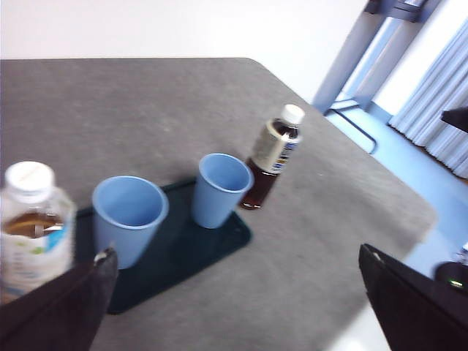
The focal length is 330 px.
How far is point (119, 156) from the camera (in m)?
0.61
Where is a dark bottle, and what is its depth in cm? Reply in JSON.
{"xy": [272, 153], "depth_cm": 54.0}
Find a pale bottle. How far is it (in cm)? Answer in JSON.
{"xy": [29, 219], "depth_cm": 26.9}
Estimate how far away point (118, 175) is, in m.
0.58
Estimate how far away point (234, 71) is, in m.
1.07
